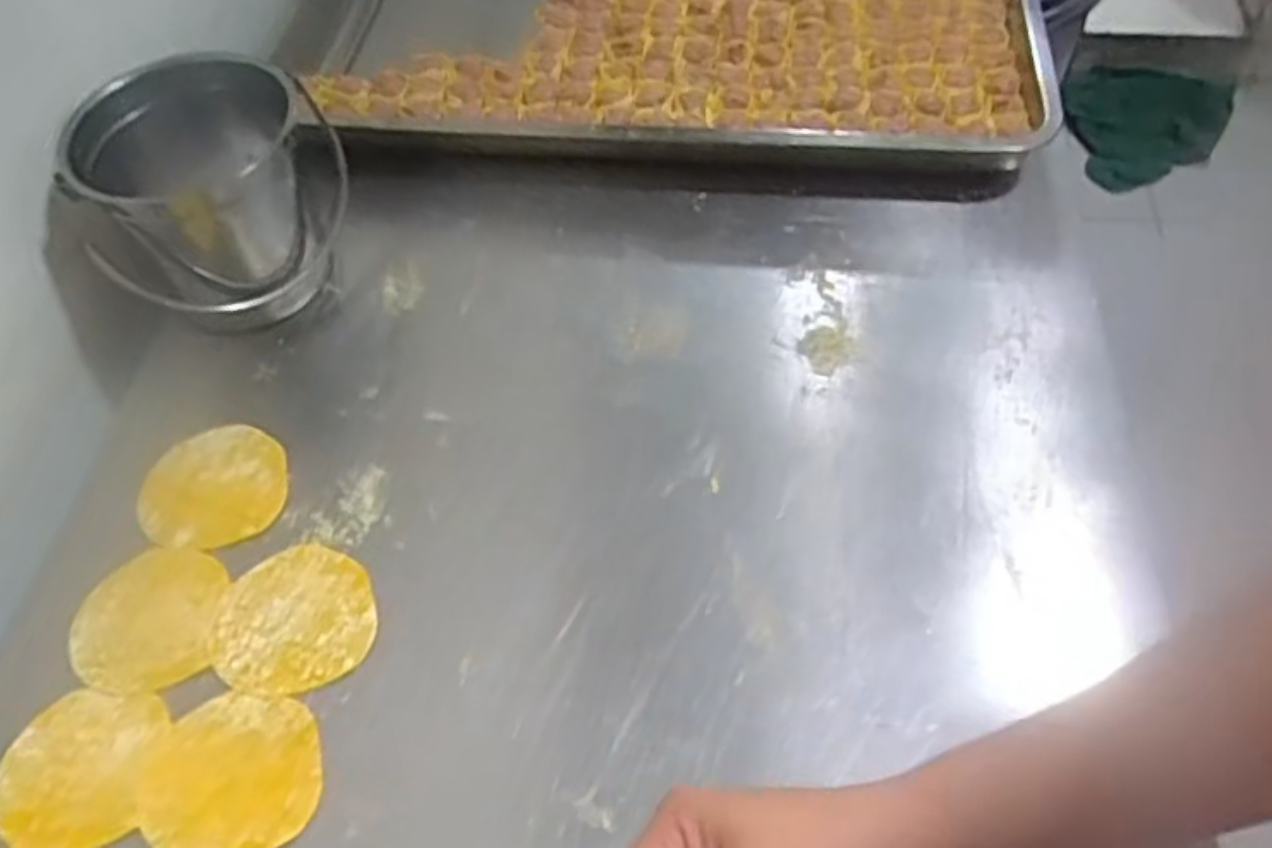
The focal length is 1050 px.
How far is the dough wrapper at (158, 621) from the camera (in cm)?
55.7
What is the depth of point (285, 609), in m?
0.549
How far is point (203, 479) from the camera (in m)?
0.607
